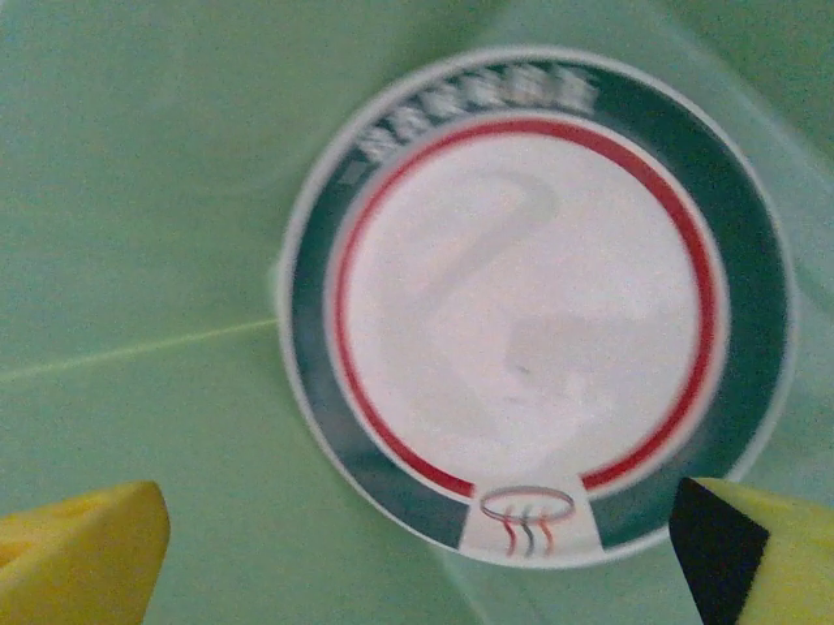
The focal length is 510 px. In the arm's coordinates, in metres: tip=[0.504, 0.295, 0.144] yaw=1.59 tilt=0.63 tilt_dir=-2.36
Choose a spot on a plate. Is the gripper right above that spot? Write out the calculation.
Plate: pixel (527, 306)
Where the gripper would land: (549, 404)
Gap right in the image ≈ -0.008 m
Gap up in the image ≈ 0.036 m
Image right, in the arm's axes = (cos(yaw), sin(yaw)) = (cos(1.59), sin(1.59)) = (-0.019, 1.000)
Image up, in the arm's axes = (-sin(yaw), cos(yaw)) = (-1.000, -0.019)
Move = gap right * image right + gap up * image up = -0.008 * (-0.019, 1.000) + 0.036 * (-1.000, -0.019) = (-0.036, -0.009) m
Target = tip + move = (0.504, 0.295) + (-0.036, -0.009) = (0.468, 0.286) m
Distance to move = sqrt((-0.036)^2 + (-0.009)^2) = 0.037 m
Lined up (within 0.02 m)? 0.037 >= 0.02, so no
